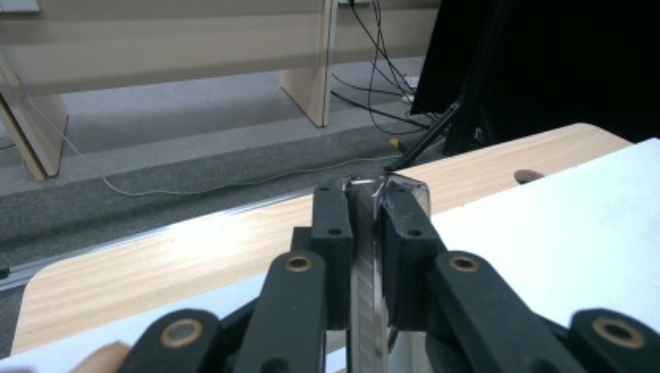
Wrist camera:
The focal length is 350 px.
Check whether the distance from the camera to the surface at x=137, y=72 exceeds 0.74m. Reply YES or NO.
YES
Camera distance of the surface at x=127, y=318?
25cm
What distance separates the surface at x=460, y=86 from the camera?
146cm
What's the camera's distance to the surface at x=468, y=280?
6cm
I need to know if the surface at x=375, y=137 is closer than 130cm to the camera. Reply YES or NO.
NO
